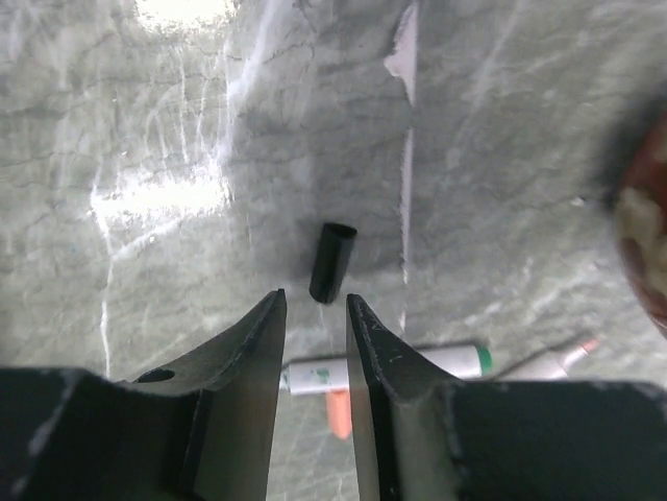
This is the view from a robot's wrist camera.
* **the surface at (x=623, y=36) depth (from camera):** 5 in.
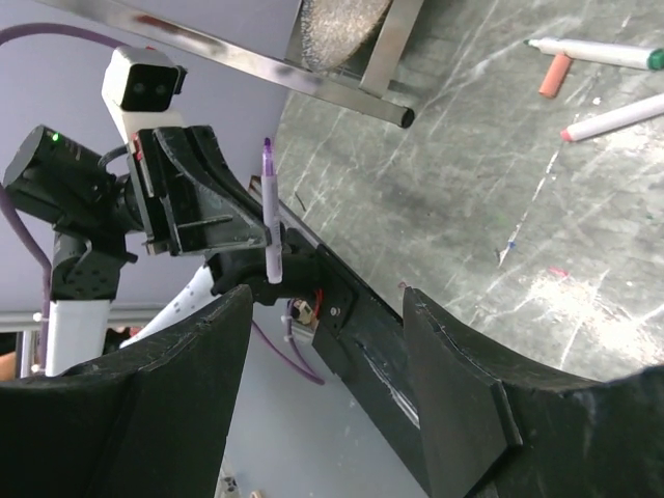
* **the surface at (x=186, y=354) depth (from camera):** 3 in.
